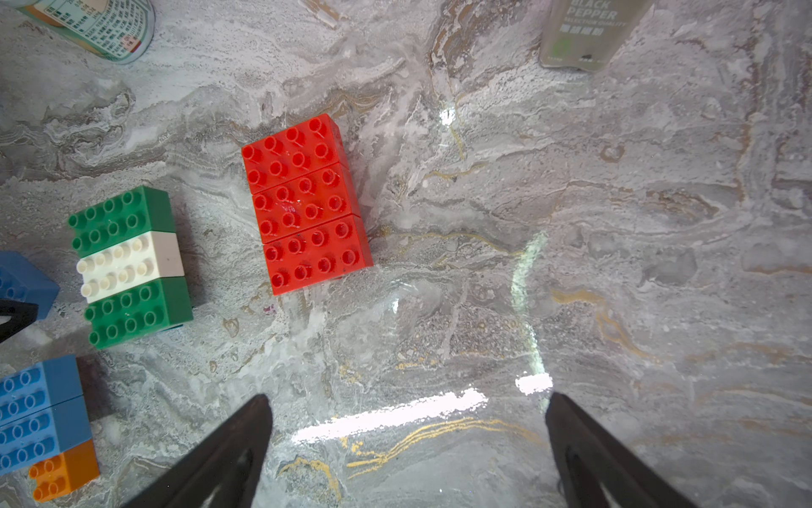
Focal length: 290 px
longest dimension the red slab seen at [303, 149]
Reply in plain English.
The physical length of the red slab seen at [303, 149] comes to roughly 6.7cm.
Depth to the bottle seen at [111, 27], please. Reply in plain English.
From where the picture was taken, the bottle seen at [111, 27] is about 22.8cm away.
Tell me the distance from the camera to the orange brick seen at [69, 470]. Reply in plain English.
Along the camera's viewing axis, the orange brick seen at [69, 470] is 21.2cm out.
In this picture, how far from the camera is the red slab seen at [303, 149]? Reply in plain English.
The z-distance from the camera to the red slab seen at [303, 149] is 18.5cm.
